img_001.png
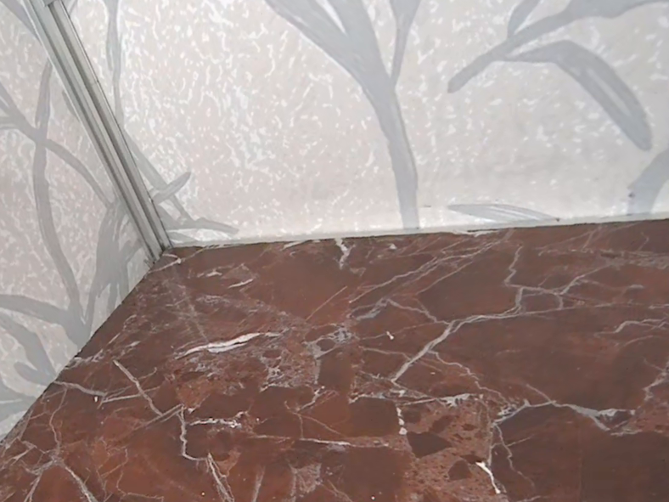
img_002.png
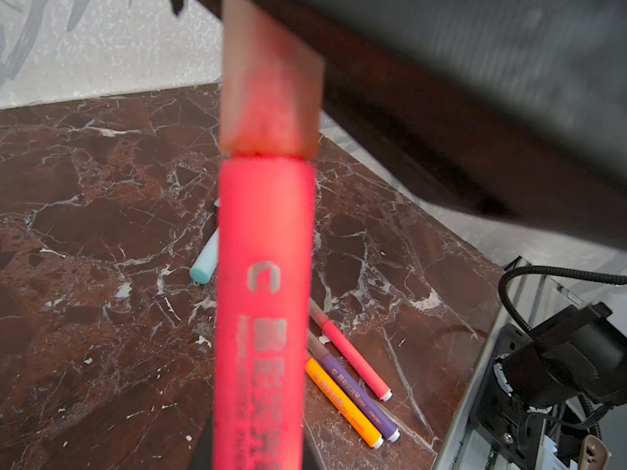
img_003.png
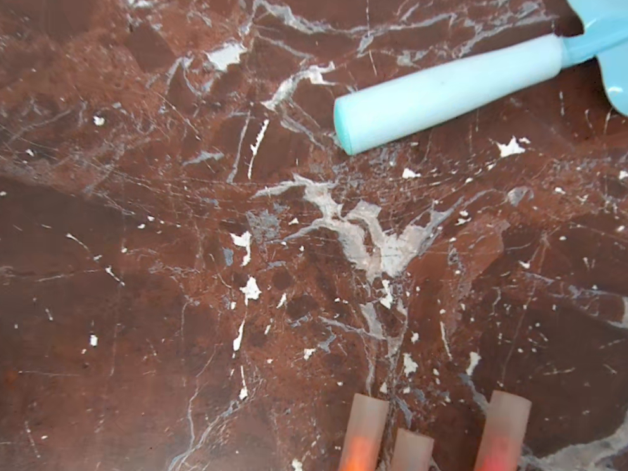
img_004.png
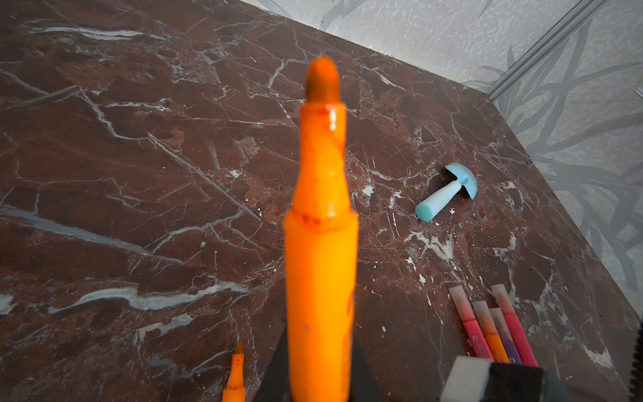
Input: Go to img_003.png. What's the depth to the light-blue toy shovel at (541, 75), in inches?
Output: 8.1 inches
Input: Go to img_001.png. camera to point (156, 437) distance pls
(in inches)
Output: 20.6 inches
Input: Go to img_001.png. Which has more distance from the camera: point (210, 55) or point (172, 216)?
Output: Point (172, 216)
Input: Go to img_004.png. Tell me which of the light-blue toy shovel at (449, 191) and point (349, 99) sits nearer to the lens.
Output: The light-blue toy shovel at (449, 191)
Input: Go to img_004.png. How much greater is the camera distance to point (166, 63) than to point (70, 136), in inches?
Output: 3.1 inches
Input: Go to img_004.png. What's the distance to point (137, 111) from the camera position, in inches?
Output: 9.4 inches
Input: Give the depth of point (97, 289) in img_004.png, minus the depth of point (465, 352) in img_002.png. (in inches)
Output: -12.8 inches
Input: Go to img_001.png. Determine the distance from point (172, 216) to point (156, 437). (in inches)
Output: 16.3 inches
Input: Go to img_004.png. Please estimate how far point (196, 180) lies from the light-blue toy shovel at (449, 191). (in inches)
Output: 13.5 inches
